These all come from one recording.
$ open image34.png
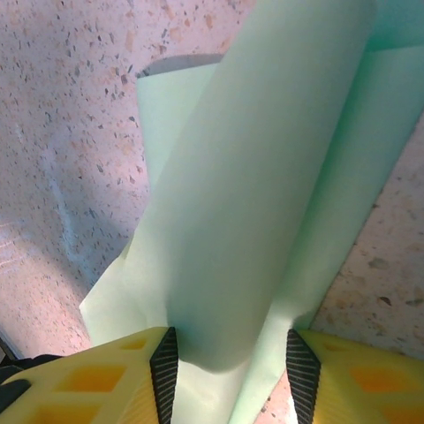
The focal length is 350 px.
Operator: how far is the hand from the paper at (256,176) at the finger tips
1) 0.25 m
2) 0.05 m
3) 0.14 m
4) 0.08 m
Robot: 2
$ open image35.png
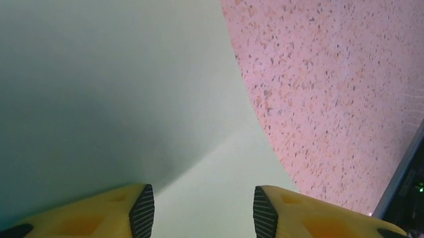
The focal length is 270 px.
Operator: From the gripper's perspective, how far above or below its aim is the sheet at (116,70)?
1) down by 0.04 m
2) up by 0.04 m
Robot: 2
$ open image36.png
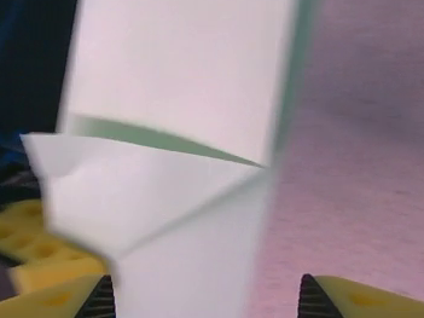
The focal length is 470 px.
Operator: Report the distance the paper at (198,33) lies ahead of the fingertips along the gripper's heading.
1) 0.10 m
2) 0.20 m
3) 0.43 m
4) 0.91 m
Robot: 1
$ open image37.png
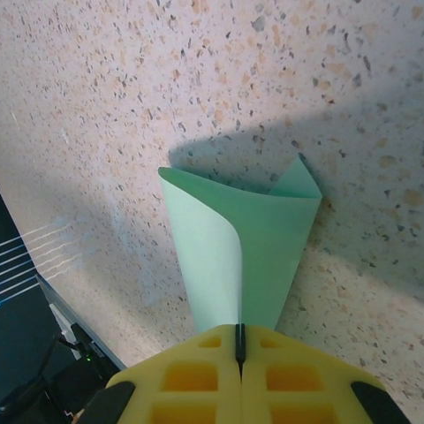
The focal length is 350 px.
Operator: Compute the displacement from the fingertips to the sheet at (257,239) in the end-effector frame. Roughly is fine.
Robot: right by 0.01 m; up by 0.01 m; forward by 0.04 m
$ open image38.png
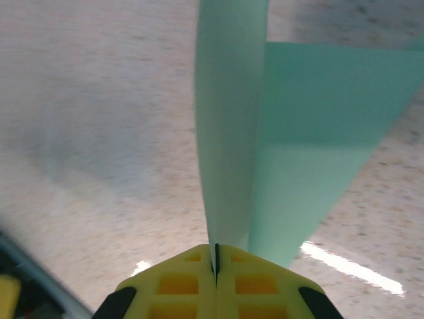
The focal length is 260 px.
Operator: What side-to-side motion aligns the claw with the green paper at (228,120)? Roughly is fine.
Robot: right by 0.01 m
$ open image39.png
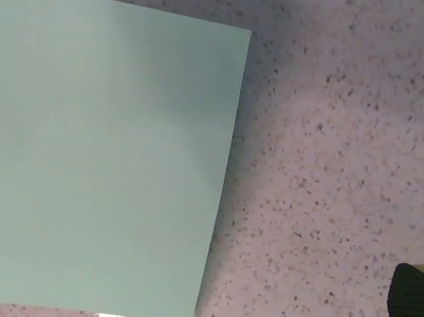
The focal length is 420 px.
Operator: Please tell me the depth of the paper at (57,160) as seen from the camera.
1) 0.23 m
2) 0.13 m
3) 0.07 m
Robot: 1
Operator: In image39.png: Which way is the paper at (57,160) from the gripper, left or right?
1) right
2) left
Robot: 2
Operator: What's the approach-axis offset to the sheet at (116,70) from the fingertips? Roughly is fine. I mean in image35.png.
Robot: 0.01 m
